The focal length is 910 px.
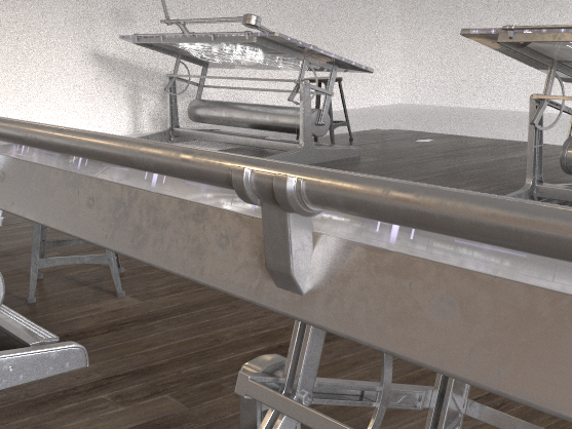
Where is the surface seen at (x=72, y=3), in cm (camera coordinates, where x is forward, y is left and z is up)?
(780, 186, 184)

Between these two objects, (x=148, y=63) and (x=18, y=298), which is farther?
(x=148, y=63)

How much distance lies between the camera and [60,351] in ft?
8.52

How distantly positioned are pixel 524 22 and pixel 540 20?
0.62 ft

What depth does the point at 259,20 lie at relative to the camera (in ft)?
18.8

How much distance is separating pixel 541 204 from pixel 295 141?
6644 millimetres

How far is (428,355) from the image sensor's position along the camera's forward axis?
34cm

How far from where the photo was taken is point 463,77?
9.77 metres

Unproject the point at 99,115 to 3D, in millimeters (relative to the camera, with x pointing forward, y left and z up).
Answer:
(8122, 1688, 895)

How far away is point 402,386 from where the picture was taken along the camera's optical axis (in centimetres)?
120

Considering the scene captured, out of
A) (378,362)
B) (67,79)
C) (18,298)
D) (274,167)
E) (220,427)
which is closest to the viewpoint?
(274,167)

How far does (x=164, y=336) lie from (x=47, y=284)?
83 cm

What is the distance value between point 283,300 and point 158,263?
0.11 metres

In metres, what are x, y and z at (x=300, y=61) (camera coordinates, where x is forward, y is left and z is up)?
(6.50, -0.10, 1.10)

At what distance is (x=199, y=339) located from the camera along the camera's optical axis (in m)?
2.87

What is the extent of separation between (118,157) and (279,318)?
2.60 meters

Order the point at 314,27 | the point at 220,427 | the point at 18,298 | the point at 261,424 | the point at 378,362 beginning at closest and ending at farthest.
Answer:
the point at 261,424, the point at 220,427, the point at 378,362, the point at 18,298, the point at 314,27

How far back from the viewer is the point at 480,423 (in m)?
2.25

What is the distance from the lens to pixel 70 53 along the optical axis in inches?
309

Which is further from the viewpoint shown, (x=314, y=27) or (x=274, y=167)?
(x=314, y=27)

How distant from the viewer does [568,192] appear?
4.43 metres

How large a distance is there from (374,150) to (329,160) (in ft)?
1.94

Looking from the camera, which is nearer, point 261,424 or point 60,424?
point 261,424
